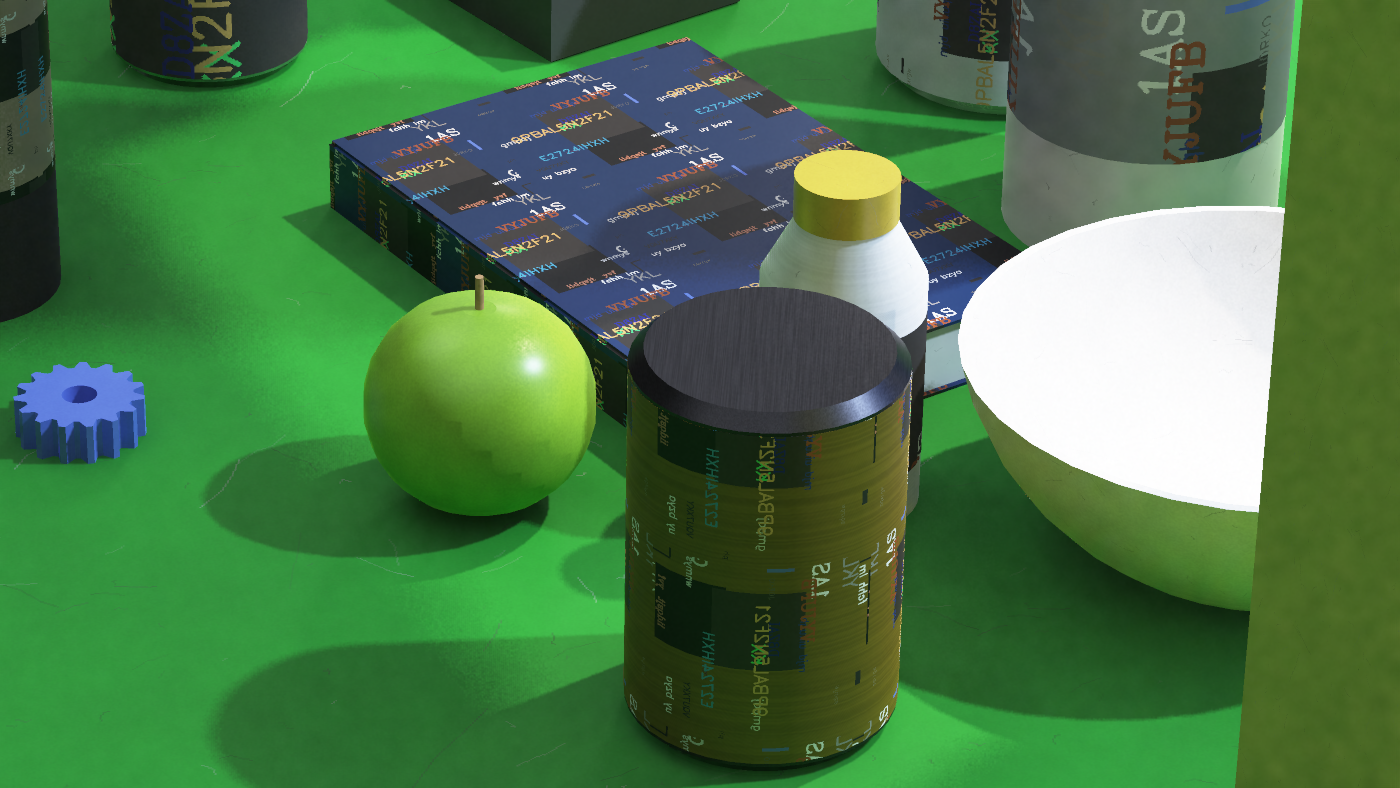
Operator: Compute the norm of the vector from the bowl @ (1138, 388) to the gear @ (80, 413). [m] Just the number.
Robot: 0.31
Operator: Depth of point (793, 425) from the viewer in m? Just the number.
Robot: 1.27
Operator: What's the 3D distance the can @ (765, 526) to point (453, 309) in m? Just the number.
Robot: 0.17
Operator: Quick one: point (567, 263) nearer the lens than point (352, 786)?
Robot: No.
